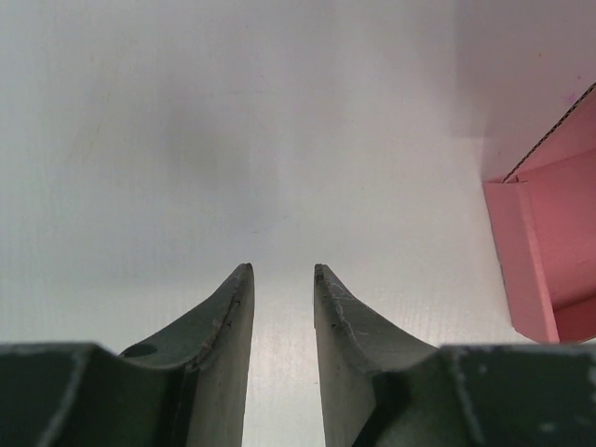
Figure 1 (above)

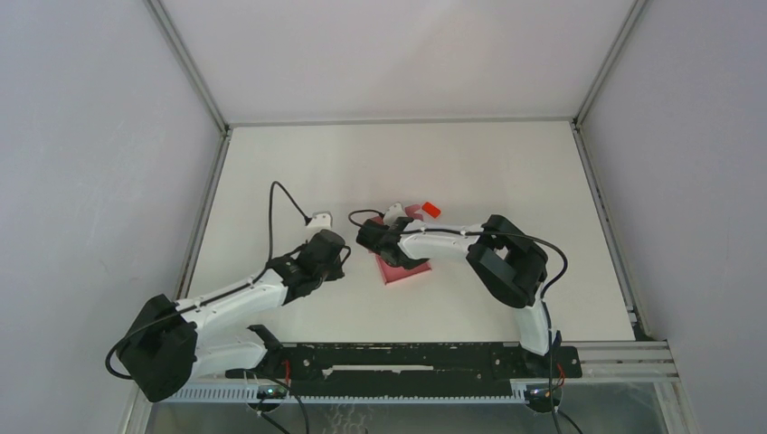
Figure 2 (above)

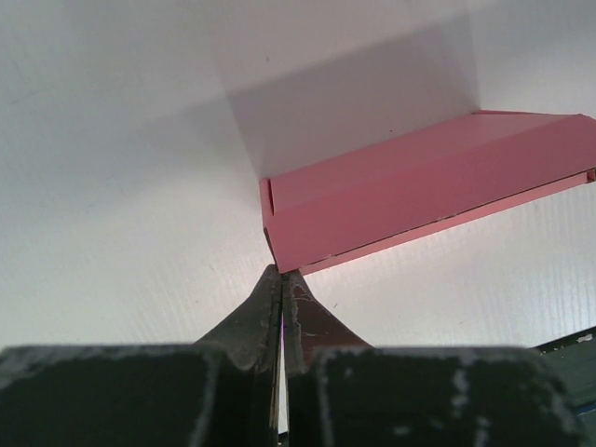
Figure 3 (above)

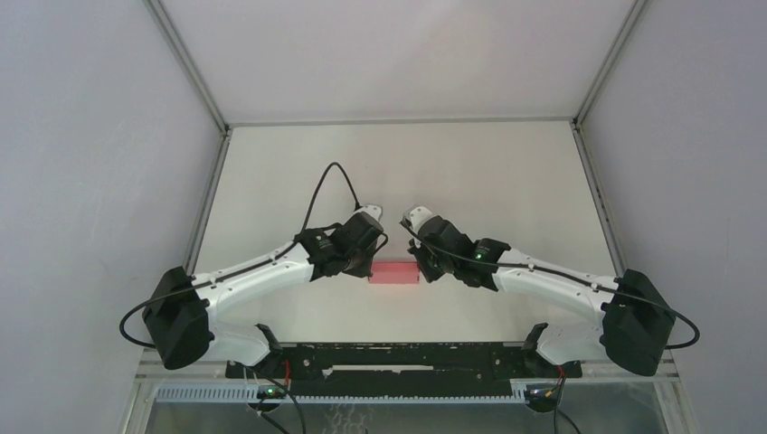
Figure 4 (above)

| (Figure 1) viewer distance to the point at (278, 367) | 19.3 cm. |
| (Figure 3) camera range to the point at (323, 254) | 13.1 cm. |
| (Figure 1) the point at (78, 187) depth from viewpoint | 16.9 cm. |
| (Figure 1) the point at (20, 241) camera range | 16.8 cm. |
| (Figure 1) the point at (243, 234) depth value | 18.2 cm. |
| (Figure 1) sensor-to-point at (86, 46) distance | 16.2 cm. |
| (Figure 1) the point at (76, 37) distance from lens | 16.1 cm. |
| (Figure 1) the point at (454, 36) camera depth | 18.5 cm. |
